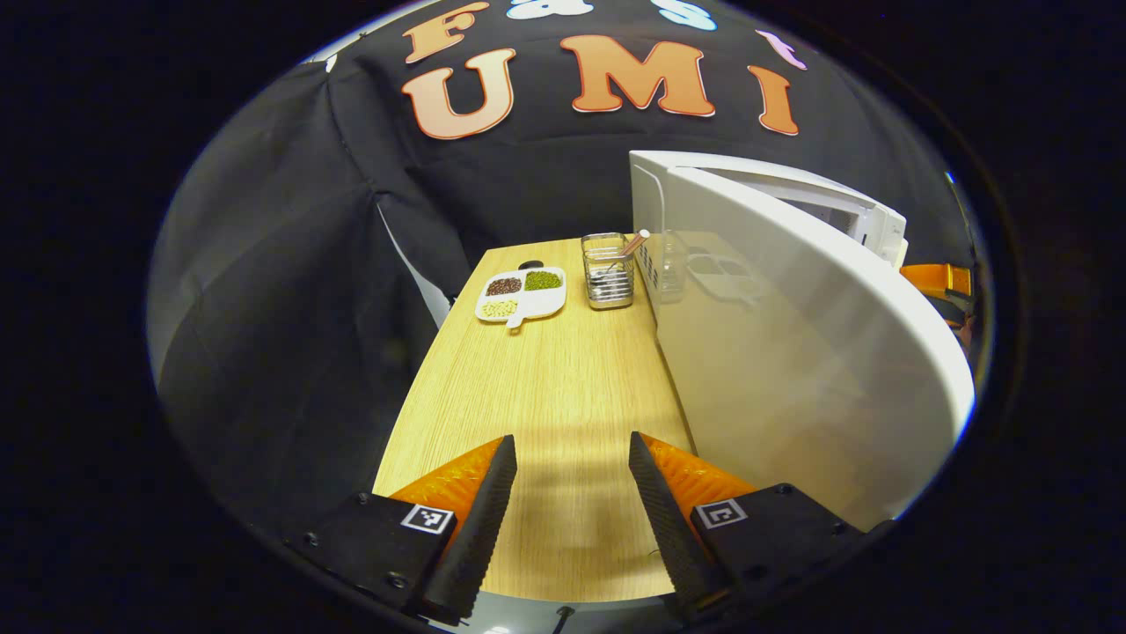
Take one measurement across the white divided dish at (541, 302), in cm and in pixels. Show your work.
Actual span ≈ 15.9 cm
Opposite edges: (476, 304), (565, 292)
Apparent span = sqrt((565 - 476)^2 + (304 - 292)^2) = 90 px
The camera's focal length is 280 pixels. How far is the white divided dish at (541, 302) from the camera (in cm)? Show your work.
Depth = focal length * actual span / apparent span = 280 * 15.9 / 90 = 49.5 cm
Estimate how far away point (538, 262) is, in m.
0.614
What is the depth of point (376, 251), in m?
0.665
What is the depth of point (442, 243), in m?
0.827
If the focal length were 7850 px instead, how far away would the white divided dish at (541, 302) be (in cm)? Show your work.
Depth = focal length * actual span / apparent span = 7850 * 15.9 / 90 = 1386.8 cm
